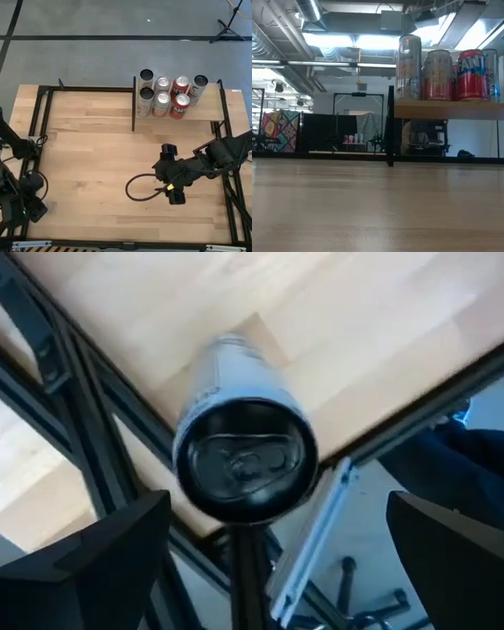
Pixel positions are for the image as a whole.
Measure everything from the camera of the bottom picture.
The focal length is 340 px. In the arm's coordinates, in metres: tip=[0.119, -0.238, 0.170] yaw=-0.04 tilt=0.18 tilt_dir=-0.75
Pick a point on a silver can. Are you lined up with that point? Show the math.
Silver can: pixel (243, 452)
Going straight down, the gripper lands at: (262, 461)
Error right in the image: about -0.008 m
Error up in the image: about 0.005 m
Image right, in the arm's axes = (cos(yaw), sin(yaw)) = (cos(-0.04), sin(-0.04)) = (0.999, -0.040)
Image up, in the arm's axes = (-sin(yaw), cos(yaw)) = (0.040, 0.999)
Move = error right * image right + error up * image up = -0.008 * (0.999, -0.040) + 0.005 * (0.040, 0.999) = (-0.008, 0.005) m
Goal = tip + move = (0.119, -0.238) + (-0.008, 0.005) = (0.111, -0.233) m
Length of the move = sqrt((-0.008)^2 + 0.005^2) = 0.009 m
Lined up (within 0.02 m)? 0.009 < 0.02, so yes
